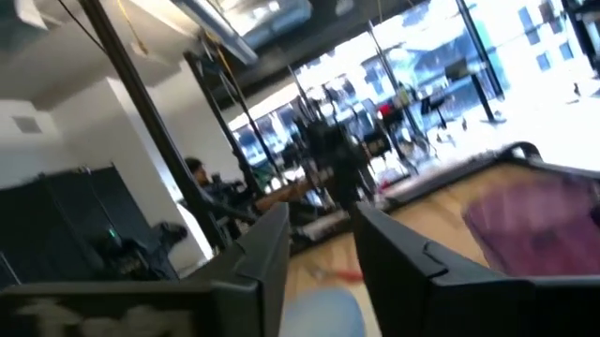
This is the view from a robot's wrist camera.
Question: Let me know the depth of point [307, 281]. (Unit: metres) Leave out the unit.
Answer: 0.631

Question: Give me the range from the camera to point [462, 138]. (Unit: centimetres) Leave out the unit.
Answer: 395.1

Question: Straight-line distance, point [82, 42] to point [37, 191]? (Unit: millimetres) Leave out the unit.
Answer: 1640

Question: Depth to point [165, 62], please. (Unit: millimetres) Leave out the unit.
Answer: 3925

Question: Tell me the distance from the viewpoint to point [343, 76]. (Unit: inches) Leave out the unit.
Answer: 181.6

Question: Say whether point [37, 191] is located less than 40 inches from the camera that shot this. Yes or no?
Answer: No.

